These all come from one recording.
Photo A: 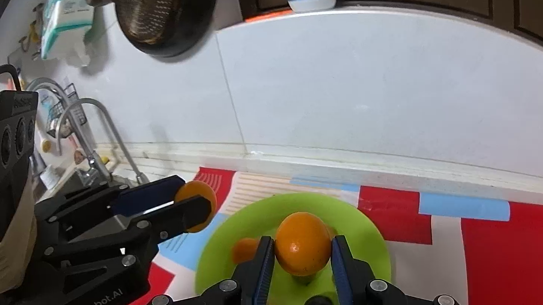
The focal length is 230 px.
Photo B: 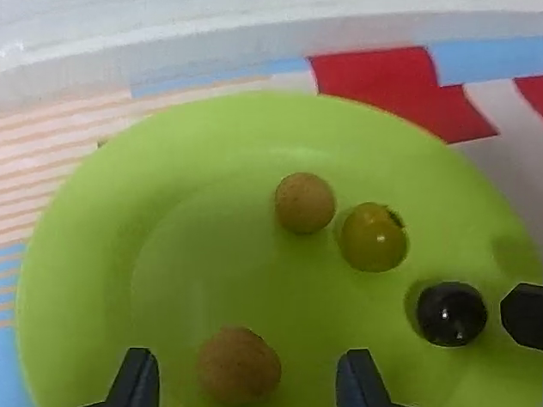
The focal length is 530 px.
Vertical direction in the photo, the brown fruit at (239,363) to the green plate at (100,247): up.
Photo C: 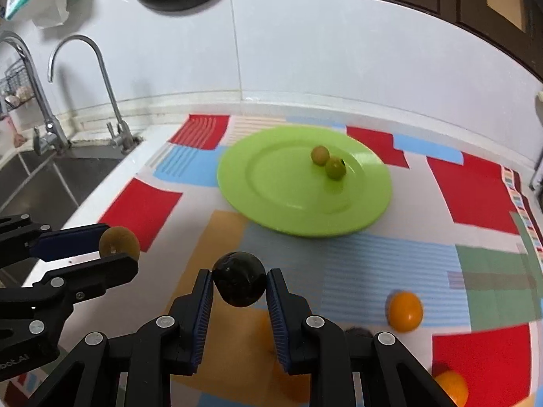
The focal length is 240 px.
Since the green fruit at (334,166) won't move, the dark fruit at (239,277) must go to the right in the image to meet it.
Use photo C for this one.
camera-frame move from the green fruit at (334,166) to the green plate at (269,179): 8 cm left, 1 cm down and 3 cm forward
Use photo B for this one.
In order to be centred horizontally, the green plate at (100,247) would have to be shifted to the right.
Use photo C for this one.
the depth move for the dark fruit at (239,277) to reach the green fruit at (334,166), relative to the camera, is farther
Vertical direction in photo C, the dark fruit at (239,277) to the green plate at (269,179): up.
